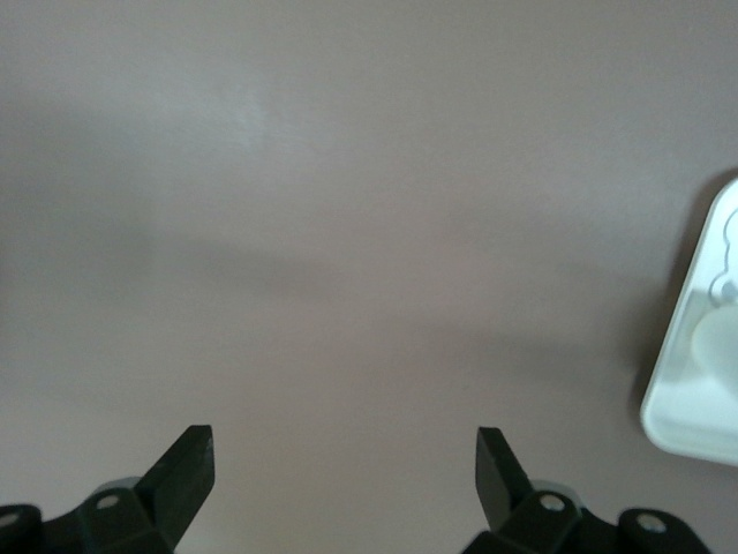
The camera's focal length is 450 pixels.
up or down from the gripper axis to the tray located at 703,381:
down
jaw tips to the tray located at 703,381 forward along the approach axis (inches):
6.9
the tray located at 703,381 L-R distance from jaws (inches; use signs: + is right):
10.5
